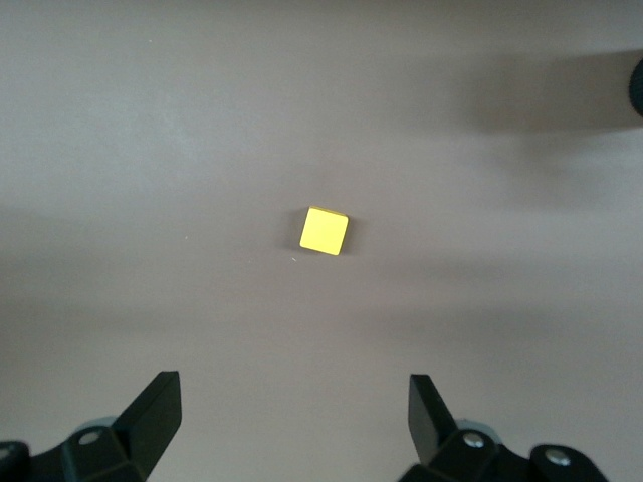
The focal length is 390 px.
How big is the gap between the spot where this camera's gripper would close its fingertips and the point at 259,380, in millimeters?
429

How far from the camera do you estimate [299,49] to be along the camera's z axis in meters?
0.49

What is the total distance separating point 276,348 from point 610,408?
49.4cm

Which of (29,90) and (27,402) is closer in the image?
(29,90)

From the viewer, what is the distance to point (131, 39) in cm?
49.4

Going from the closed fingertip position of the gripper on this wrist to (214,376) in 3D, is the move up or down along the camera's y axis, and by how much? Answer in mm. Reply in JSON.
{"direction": "down", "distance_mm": 134}

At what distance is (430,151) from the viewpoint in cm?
51.1

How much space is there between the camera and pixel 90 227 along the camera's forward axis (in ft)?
1.74

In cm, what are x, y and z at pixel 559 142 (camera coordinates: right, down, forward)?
(31.0, -13.3, 50.8)

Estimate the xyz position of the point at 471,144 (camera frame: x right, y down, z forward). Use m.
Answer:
(0.194, -0.130, 0.509)

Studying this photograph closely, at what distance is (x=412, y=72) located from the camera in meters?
0.50

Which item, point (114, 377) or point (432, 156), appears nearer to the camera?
point (432, 156)

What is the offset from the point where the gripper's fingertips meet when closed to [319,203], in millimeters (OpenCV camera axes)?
(5, -112, 359)

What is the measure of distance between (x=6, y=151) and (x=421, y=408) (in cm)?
62.5

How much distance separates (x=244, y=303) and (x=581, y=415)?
0.52 m

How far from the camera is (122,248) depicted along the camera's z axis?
1.752 feet

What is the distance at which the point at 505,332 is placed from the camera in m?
0.55

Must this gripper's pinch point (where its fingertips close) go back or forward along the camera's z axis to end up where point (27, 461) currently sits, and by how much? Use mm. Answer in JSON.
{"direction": "back", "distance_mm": 60}

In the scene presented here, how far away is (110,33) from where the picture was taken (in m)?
0.49

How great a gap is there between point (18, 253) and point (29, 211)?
0.06 meters

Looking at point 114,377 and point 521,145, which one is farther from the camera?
point 114,377

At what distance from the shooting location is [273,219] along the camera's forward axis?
52.6cm

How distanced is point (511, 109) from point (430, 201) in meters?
0.16

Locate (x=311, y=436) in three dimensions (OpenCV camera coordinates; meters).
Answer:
(-0.018, 0.288, 0.574)

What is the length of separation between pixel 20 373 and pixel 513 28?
82.8 cm
